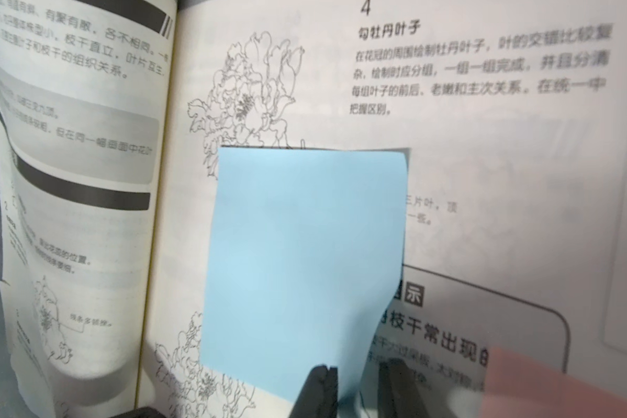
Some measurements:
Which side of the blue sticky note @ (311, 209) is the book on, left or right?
right

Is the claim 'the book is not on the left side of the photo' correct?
yes

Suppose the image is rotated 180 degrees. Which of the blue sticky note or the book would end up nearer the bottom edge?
the book

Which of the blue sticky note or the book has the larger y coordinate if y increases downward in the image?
the blue sticky note

